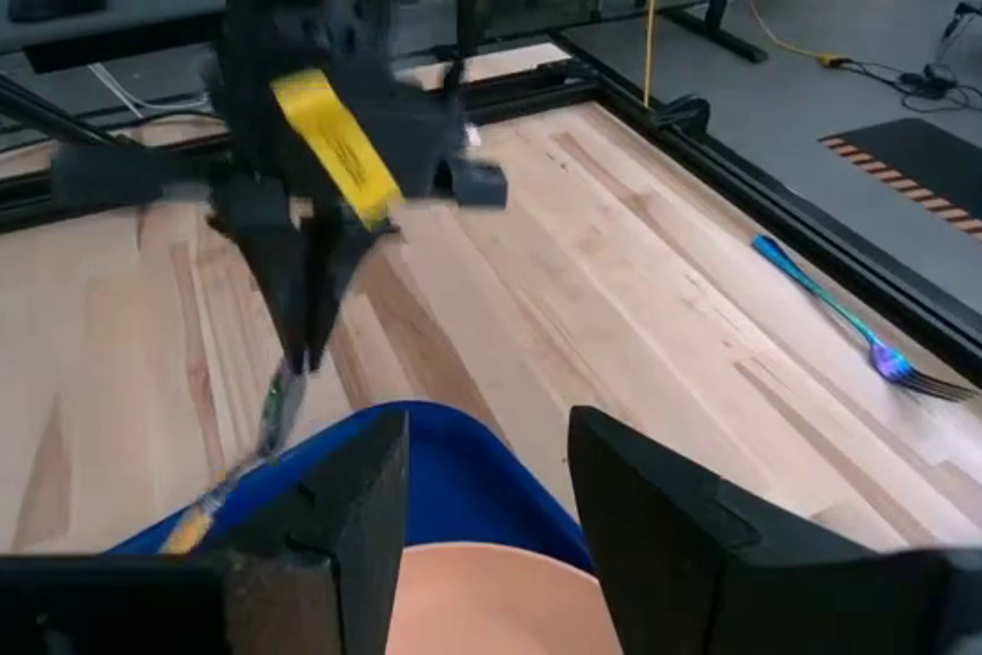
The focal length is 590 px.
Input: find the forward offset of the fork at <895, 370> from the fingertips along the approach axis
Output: 0.283m more.
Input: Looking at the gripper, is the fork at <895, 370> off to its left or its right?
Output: Right, judging by the image.
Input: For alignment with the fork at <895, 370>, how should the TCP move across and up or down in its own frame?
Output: It's 0.313m to the right and 0.117m down.
